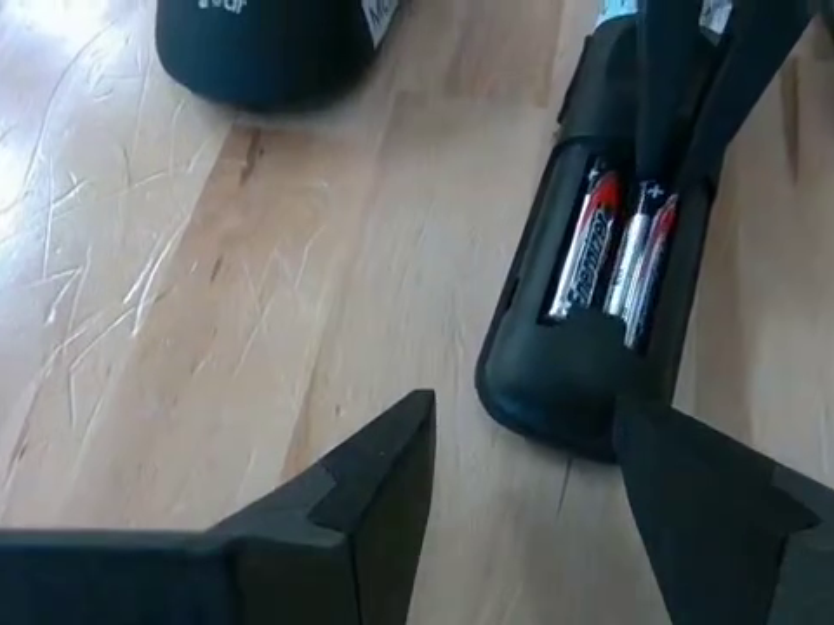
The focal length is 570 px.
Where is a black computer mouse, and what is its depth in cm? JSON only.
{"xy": [270, 42], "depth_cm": 14.3}
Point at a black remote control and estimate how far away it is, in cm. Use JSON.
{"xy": [598, 297], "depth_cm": 12.2}
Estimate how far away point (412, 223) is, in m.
0.149
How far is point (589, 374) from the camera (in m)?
0.116
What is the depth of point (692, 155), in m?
0.125
